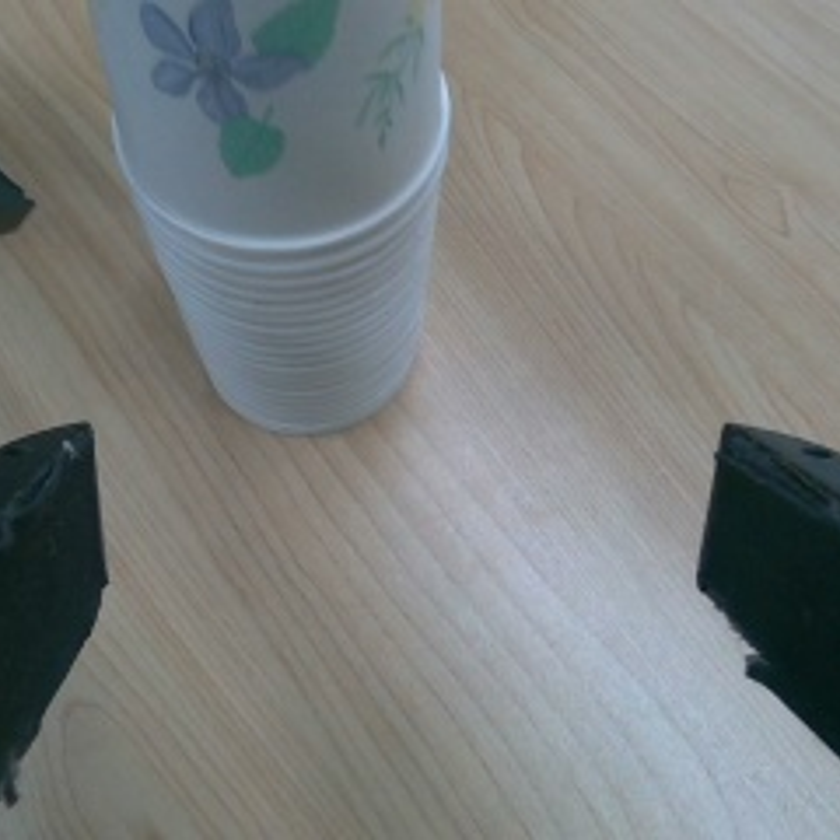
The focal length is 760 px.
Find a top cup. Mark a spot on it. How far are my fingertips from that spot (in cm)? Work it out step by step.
Where the fingertips would meet: at (394, 463), depth ≈ 11.2 cm
Top cup: at (278, 92), depth ≈ 12.2 cm
Forward = object depth − fingertip depth = 12.2 − 11.2 = 1.0 cm
Right of the fingertips ≈ -1.8 cm
Down from the fingertips ≈ -5.9 cm
Distance = √(forward² + right² + down²) = √(1.0² + (-1.8)² + (-5.9)²) = 6.2 cm
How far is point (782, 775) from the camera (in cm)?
20.4
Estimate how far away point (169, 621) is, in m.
0.226
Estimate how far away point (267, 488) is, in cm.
24.0
